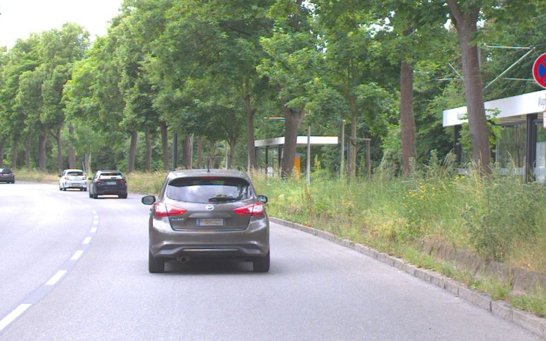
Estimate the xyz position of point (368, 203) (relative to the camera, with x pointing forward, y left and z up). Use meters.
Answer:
(35.09, -2.13, -0.73)

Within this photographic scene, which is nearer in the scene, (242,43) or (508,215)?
(508,215)

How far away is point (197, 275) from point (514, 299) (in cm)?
741

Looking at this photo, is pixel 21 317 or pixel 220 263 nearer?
pixel 21 317

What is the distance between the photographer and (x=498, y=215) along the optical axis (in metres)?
20.4

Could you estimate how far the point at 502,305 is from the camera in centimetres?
1680

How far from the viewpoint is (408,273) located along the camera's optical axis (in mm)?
23187

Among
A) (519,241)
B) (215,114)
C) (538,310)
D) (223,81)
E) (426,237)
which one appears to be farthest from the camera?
(215,114)

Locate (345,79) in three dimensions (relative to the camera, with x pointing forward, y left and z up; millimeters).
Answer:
(44639, -2062, 2579)

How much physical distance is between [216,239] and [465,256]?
3.76m

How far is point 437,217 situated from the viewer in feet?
80.7

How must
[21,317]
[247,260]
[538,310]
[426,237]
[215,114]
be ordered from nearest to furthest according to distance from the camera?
[538,310] < [21,317] < [247,260] < [426,237] < [215,114]

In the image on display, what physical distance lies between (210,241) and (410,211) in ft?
29.8

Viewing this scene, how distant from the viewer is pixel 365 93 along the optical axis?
42.1 meters

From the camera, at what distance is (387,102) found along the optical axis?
134ft

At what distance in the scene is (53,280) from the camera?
72.1 ft

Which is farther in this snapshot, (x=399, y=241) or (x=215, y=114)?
(x=215, y=114)

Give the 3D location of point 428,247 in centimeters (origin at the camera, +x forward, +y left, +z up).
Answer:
(2323, -230, -113)

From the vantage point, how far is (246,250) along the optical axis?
2171cm

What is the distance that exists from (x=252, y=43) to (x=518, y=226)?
35009 mm

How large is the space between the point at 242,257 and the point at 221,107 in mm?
50298

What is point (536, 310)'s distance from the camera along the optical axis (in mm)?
15548

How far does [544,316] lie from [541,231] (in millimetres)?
3833
